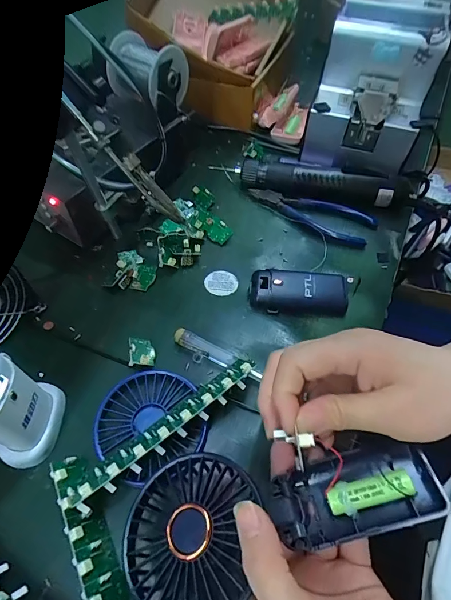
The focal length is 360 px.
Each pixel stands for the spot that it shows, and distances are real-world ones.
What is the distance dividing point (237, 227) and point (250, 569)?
32.1 cm

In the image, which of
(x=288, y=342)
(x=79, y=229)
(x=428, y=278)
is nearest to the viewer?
(x=288, y=342)

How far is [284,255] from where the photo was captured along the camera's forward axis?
0.396m

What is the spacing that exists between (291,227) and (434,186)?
693 mm

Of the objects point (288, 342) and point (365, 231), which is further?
point (365, 231)

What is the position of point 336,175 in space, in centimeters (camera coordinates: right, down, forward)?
(12.9, -14.5, 41.6)

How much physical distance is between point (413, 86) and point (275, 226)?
0.219 meters

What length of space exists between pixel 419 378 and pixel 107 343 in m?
0.257

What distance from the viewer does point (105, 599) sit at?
22.1 centimetres

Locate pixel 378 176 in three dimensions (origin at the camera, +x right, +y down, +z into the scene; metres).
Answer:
(0.175, -0.142, 0.409)

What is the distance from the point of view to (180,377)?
0.997 ft

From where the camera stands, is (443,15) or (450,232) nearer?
(443,15)

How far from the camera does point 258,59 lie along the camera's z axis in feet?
1.598

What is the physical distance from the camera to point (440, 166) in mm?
924

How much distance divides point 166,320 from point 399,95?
1.194 ft

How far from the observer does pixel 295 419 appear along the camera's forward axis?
0.689 ft

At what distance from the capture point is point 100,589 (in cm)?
22.1

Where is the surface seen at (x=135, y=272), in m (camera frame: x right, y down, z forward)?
(-0.094, -0.029, 0.371)

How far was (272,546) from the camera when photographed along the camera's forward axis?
7.22 inches

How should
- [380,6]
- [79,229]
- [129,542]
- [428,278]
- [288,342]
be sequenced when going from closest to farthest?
[129,542] < [288,342] < [79,229] < [380,6] < [428,278]

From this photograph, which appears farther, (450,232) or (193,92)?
(450,232)

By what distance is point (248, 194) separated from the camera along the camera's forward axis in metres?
0.446

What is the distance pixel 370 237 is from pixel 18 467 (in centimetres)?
40.1
